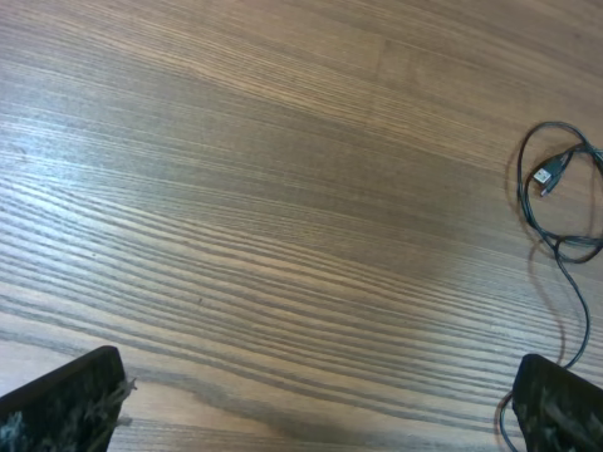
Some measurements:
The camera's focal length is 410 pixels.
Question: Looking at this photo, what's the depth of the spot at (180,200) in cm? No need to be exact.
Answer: It's about 33cm away.

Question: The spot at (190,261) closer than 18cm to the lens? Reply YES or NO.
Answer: NO

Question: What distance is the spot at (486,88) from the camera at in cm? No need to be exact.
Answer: It's roughly 41cm from the lens.

